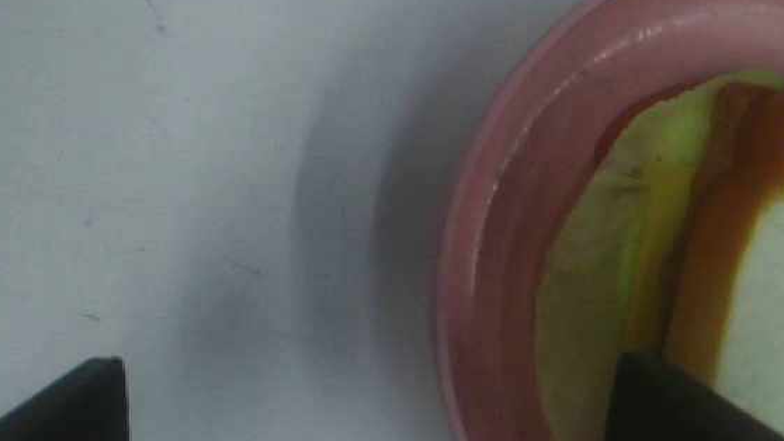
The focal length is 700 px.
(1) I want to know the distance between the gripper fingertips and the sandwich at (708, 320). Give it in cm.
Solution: 9.9
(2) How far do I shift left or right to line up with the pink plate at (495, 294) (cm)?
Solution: right: 3.8
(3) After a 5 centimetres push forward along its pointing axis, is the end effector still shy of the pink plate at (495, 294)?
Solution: yes
